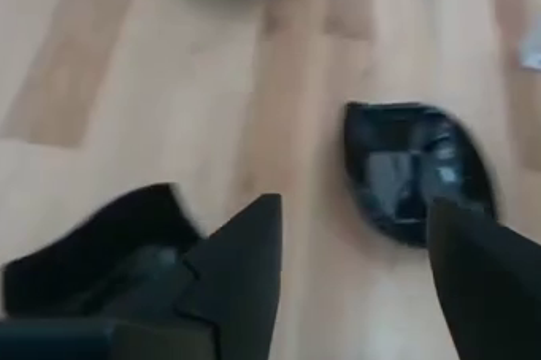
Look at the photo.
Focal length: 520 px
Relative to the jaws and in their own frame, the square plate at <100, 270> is 11.1 cm left, 9.8 cm down and 11.5 cm forward.
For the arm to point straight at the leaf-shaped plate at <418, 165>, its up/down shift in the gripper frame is 6.8 cm down.
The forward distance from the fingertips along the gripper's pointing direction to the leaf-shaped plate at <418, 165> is 17.2 cm.
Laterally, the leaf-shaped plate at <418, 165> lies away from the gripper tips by 5.3 cm right.
